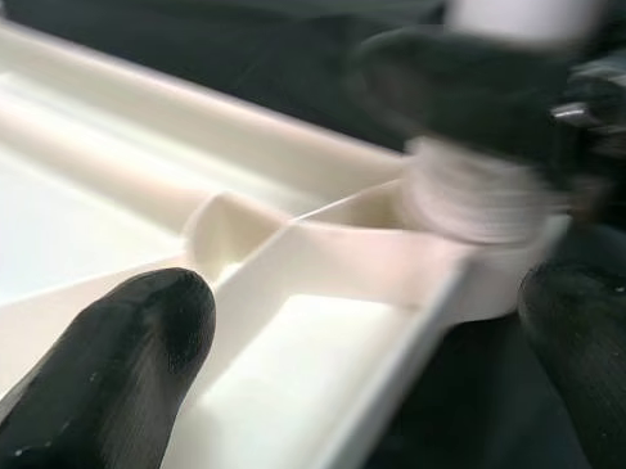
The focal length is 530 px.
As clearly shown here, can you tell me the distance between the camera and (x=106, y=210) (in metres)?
0.199

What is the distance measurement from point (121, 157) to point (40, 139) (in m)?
0.048

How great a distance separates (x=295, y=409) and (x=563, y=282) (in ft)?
0.254

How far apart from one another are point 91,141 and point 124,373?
0.571 feet

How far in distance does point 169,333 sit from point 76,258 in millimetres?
113

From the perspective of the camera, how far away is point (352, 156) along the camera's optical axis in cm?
19.2

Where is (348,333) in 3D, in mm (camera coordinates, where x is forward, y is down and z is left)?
(155, 30, -11)

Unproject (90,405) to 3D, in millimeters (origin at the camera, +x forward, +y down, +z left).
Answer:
(60, 20, 26)

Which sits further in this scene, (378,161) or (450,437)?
(378,161)

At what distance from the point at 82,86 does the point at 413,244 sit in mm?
187

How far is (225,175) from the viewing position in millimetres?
224

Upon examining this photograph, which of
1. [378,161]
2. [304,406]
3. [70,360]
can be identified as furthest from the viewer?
[378,161]

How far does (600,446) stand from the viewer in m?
0.073

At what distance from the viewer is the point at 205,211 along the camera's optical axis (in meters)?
0.176

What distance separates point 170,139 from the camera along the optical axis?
0.238 metres

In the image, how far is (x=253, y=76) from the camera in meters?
0.315

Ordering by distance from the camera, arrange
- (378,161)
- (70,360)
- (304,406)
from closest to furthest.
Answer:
(70,360), (304,406), (378,161)

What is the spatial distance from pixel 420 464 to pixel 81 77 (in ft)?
0.748

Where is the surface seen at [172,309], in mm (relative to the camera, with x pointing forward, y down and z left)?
(83, 12, 22)

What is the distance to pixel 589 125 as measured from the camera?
98 millimetres

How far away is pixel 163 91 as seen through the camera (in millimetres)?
230

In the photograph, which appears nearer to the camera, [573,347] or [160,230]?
[573,347]
